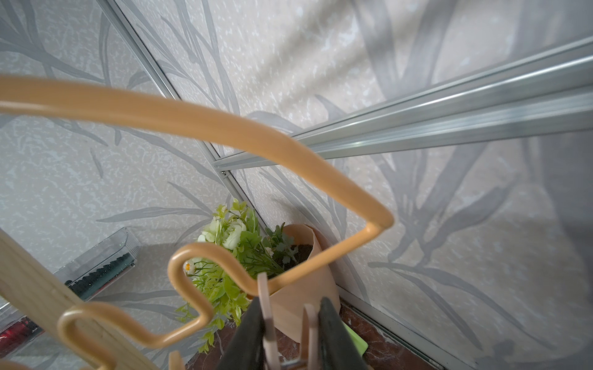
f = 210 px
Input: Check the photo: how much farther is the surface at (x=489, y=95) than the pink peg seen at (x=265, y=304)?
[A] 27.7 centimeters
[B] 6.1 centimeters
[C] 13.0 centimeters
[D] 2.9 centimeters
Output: [D] 2.9 centimeters
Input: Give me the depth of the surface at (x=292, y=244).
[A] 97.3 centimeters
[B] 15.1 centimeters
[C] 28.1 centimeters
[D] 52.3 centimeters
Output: [D] 52.3 centimeters
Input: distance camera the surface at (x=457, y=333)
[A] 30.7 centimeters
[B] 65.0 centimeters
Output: [A] 30.7 centimeters
